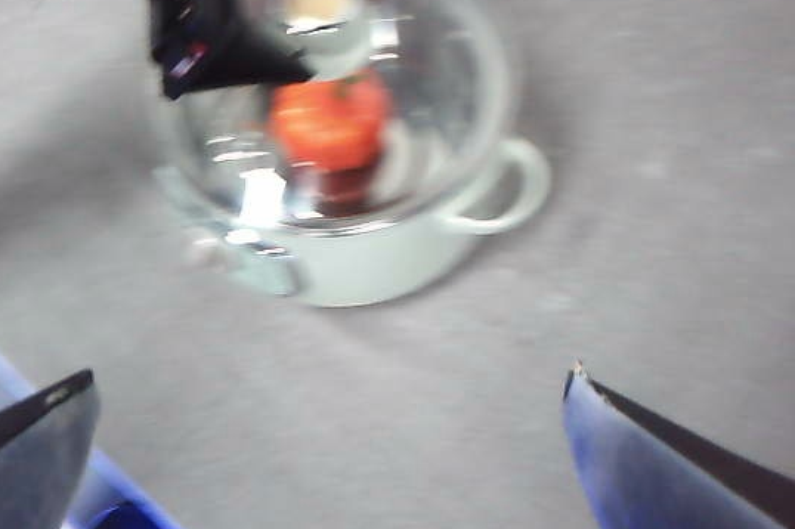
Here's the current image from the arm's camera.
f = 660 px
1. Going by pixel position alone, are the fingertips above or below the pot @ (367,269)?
The fingertips appear below the pot @ (367,269) in the image.
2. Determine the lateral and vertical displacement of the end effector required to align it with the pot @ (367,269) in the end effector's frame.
Move 0.9 in to the right and 3.4 in down.
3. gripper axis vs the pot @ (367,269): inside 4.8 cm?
No.
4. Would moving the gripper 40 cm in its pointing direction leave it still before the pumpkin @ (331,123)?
No.
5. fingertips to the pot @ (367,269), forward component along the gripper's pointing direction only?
Around 10.9 in to go.
